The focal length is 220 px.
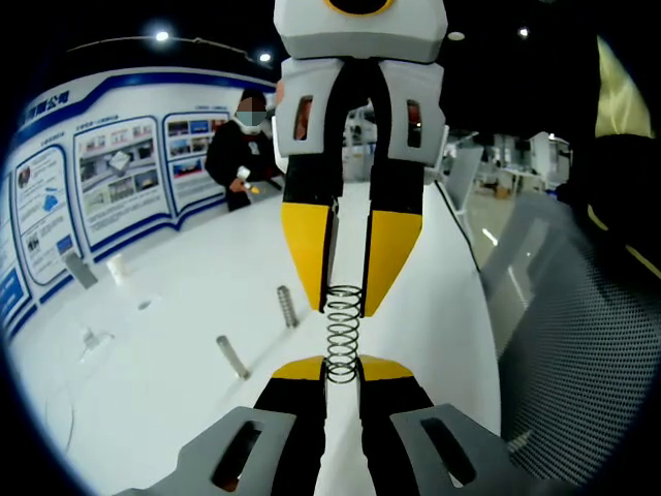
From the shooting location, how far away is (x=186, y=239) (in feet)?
2.54

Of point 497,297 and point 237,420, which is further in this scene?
point 497,297

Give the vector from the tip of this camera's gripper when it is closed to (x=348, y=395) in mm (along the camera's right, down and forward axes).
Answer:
(8, 71, 55)

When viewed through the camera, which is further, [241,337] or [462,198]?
[462,198]

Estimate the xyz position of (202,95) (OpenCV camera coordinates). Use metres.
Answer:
(-1.526, -1.813, 1.666)

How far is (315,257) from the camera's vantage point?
0.287ft

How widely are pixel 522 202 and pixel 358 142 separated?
2.68m

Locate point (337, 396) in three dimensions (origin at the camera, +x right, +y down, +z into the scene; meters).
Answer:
(0.001, 0.130, 0.171)

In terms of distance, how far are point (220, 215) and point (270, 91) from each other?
2133 mm

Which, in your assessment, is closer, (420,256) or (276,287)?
(276,287)

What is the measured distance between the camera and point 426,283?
319mm

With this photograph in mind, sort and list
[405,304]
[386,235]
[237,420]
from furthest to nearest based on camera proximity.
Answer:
[405,304] → [386,235] → [237,420]

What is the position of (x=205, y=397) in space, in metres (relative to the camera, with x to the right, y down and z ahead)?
(-0.138, 0.151, 0.163)

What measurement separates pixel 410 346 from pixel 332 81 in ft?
0.79

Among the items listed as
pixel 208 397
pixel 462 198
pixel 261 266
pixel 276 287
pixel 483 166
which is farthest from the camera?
pixel 483 166

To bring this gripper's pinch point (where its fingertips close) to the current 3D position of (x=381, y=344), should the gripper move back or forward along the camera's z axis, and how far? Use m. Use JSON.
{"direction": "forward", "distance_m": 0.109}

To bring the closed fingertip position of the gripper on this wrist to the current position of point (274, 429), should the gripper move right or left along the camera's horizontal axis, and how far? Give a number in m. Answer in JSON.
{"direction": "left", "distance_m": 0.021}

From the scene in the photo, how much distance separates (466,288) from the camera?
289 millimetres

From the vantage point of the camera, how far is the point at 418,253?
41.7cm

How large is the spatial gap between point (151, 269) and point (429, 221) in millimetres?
876

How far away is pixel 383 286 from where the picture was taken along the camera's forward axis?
0.09m

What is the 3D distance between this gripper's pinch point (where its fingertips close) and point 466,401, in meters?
0.14

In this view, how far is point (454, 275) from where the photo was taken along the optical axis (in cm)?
32.8

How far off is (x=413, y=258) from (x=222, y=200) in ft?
8.19

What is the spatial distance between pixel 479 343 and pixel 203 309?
40.3 cm

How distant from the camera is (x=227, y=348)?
0.17 metres

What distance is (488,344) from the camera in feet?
0.62
